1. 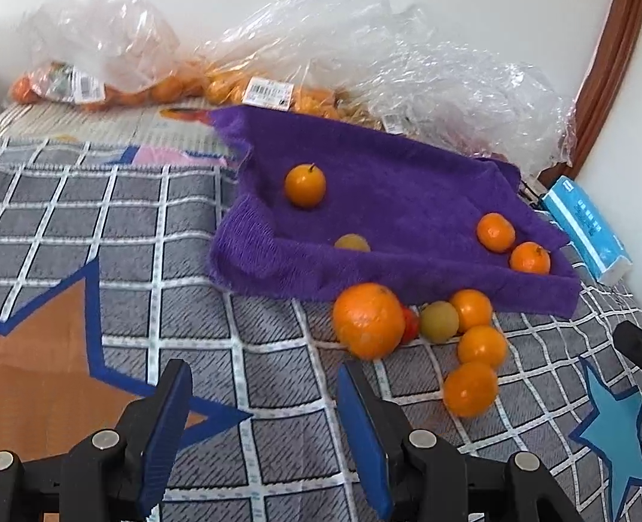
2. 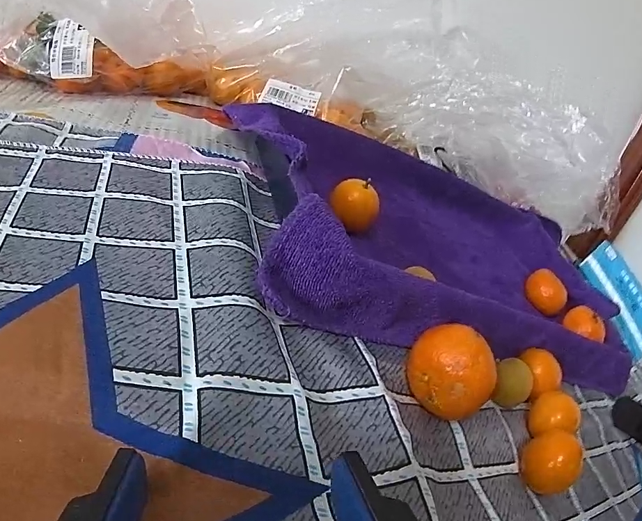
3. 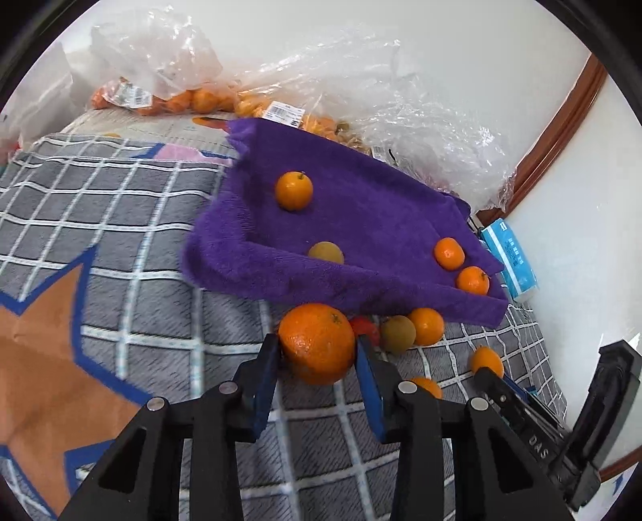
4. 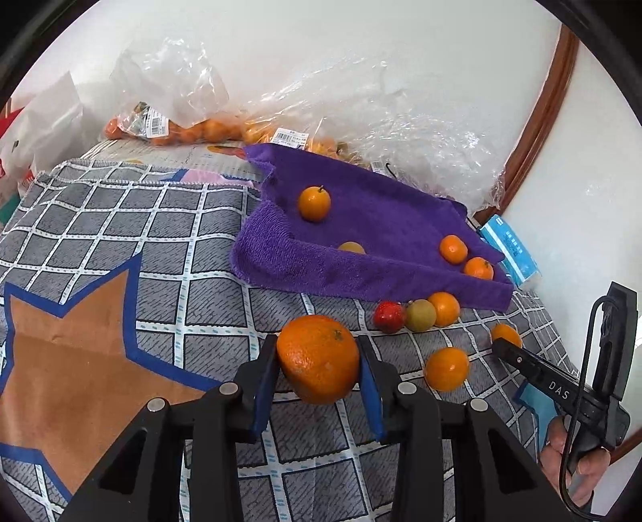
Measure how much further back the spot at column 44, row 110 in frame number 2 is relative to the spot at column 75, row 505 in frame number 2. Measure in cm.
18.5 centimeters
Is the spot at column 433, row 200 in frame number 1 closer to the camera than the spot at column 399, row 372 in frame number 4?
no
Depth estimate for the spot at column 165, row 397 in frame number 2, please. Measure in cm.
12.5 centimeters
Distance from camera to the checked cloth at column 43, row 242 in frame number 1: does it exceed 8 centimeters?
yes
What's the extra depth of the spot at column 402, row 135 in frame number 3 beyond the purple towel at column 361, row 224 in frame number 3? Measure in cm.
7.5 centimeters
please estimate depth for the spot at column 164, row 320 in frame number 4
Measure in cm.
11.6 centimeters
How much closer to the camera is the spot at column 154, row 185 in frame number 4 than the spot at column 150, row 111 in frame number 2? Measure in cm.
11.9 centimeters
